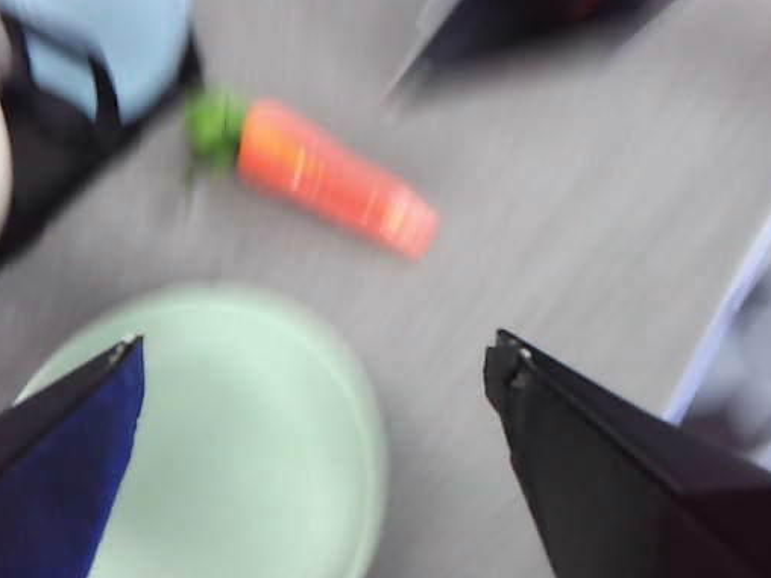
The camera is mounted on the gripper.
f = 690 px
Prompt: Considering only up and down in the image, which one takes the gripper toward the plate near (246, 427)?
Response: down

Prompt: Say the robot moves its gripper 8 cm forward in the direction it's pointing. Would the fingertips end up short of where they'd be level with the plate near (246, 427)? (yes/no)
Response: Yes

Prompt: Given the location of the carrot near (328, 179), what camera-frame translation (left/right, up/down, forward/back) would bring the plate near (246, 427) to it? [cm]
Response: right: 4.6, up: 13.9 and forward: 7.0

